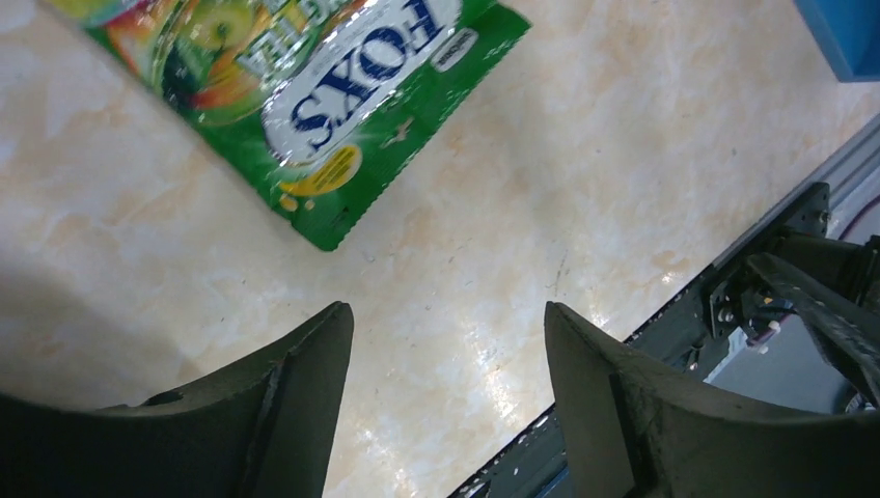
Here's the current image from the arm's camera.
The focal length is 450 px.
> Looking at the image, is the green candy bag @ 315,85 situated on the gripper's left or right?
Left.
